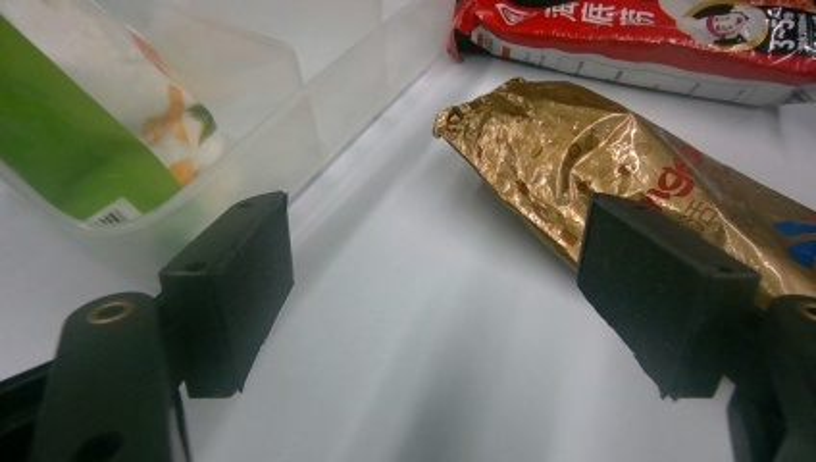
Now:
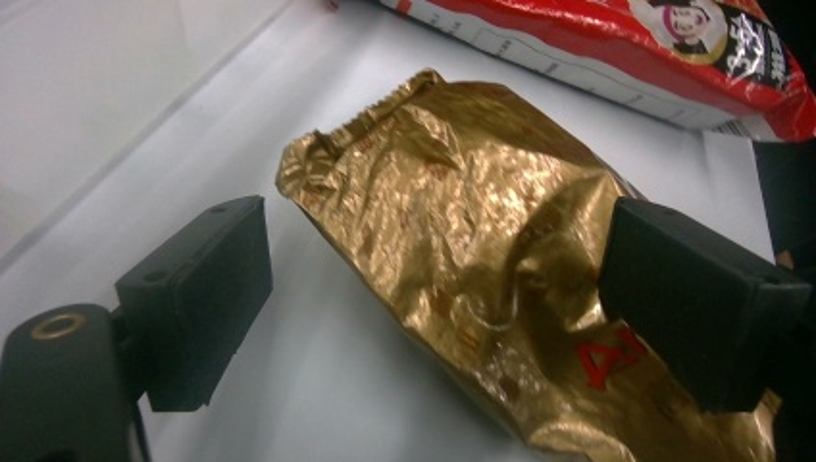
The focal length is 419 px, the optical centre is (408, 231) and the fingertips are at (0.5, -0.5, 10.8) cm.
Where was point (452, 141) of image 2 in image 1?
[527, 105]
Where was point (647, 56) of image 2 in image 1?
[691, 53]
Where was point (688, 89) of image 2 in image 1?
[735, 71]
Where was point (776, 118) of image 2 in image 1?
out of view
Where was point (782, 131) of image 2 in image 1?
out of view
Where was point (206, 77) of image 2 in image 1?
[390, 103]
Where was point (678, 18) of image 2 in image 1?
[719, 22]
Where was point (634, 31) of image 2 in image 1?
[677, 38]
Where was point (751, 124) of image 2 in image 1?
[812, 91]
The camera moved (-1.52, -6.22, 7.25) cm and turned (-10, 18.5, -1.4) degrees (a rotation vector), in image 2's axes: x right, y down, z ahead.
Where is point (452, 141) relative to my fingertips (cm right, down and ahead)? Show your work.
Same point in image 1: (527, 105)
Lens distortion: small
With the camera's turn undone = (527, 105) rotated by (10, -18.5, 1.4) degrees = (396, 28)
Shift in y = 28 − 141 = -113 px
Pixels from centre = 28 − 231 = -203 px
Depth = (focal length × move down − pixels from centre × move ahead) ÷ shift = (419 × (-6.22) − (-203) × 7.25) ÷ (-113) = (-2606.18 − (-1471.75)) ÷ (-113) = -1134.43 ÷ (-113) = 10.0 cm
Right of the camera = (x − centre x) × depth ÷ focal length = (452 − 408) × 10.0 ÷ 419 = 1.1 cm
Down from the camera = (y − centre y) × depth ÷ focal length = (141 − 231) × 10.0 ÷ 419 = -2.1 cm
Offset = (right, down, depth) − fingertips = (1.1, -2.1, 10.0) − (0.5, -0.5, 10.8) = (0.6, -1.6, -0.8) cm
Between the fingers? no
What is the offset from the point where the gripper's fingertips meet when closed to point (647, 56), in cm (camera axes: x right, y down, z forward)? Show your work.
Same point in image 1: (691, 53)
Lens distortion: small
With the camera's turn undone = (691, 53) rotated by (10, -18.5, 1.4) degrees = (544, -1)
Shift in x = 544 − 647 = -103 px
Pixels from centre = 544 − 408 = 136 px
Depth = (focal length × move right − pixels from centre × move ahead) ÷ shift = (419 × (-1.52) − 136 × 7.25) ÷ (-103) = (-636.88 − 986) ÷ (-103) = -1622.88 ÷ (-103) = 15.8 cm
Right of the camera ≈ 9.2 cm
Down from the camera ≈ -6.6 cm
Offset = (right, down, depth) − fingertips = (9.2, -6.6, 15.8) − (0.5, -0.5, 10.8) = (8.7, -6.1, 5.0) cm
Between the fingers? no
